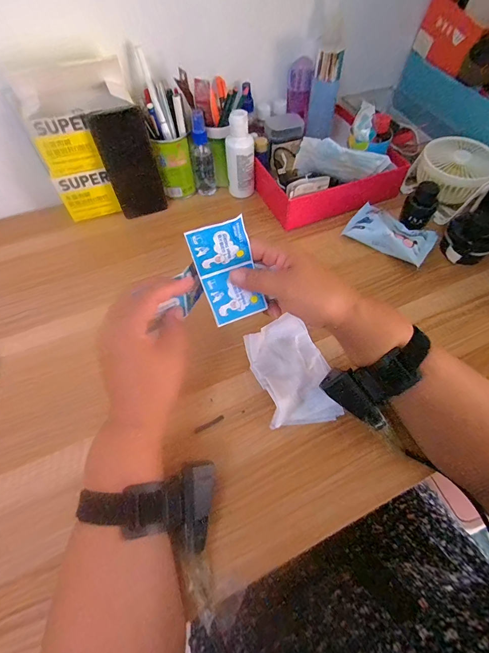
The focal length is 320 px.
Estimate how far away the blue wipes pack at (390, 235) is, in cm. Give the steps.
Opposite edges: (351, 218), (430, 252)
True size ~ 13.1 cm
Size in the image = sqrt((430 - 351)**2 + (252 - 218)**2) = 86 px
Depth = focal length * true size / size in the image = 320 * 13.1 / 86 = 48.7 cm
